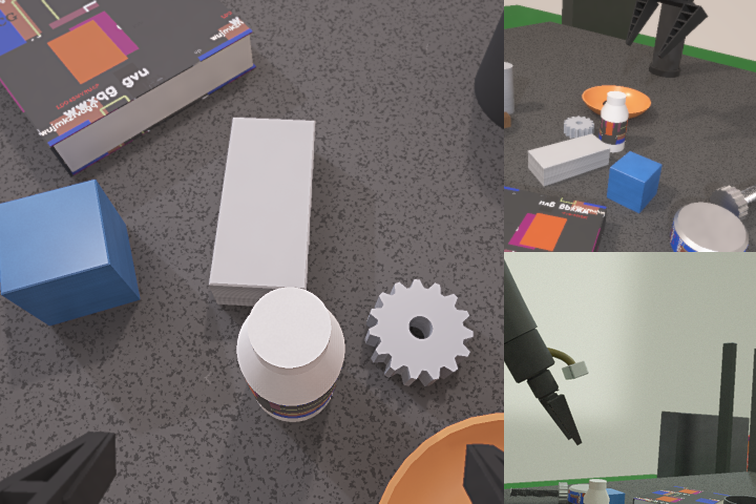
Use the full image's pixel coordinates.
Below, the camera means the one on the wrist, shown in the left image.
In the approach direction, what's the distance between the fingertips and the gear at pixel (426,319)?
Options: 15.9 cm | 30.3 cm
15.9 cm

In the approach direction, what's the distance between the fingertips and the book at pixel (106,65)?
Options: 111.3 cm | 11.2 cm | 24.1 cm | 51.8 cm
24.1 cm

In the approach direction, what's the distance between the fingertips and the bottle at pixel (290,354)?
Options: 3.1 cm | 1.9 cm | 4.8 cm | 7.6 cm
7.6 cm

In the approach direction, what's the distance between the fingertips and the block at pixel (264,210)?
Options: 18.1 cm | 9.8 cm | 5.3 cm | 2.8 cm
18.1 cm

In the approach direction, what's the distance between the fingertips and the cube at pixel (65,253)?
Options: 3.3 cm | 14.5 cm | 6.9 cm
14.5 cm

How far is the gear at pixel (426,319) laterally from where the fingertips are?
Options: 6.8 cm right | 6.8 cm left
6.8 cm right

